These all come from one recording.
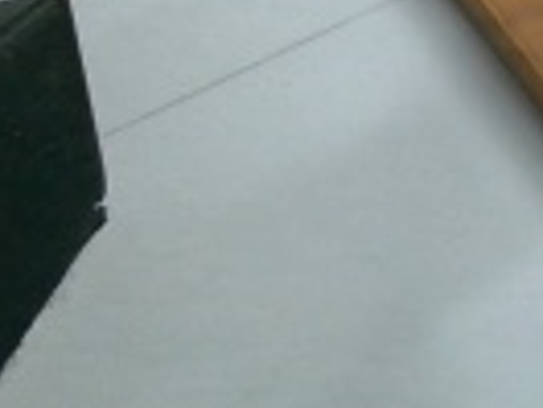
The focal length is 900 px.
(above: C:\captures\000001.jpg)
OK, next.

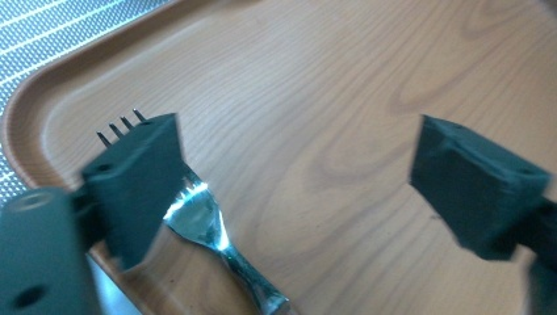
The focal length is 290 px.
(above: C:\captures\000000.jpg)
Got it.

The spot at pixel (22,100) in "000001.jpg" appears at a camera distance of 3.3 inches.
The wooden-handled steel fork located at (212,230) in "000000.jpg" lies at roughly 5.1 inches from the camera.
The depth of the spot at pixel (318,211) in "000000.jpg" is 5.8 inches.
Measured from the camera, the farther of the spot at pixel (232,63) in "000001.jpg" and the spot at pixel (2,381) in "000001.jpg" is the spot at pixel (232,63) in "000001.jpg".
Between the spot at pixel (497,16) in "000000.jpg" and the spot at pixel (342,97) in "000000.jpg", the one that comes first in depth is the spot at pixel (342,97) in "000000.jpg".
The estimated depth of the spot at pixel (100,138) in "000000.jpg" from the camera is 5.0 inches.
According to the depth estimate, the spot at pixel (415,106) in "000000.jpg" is 7.2 inches from the camera.
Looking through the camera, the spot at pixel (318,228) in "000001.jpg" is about 7.2 inches away.
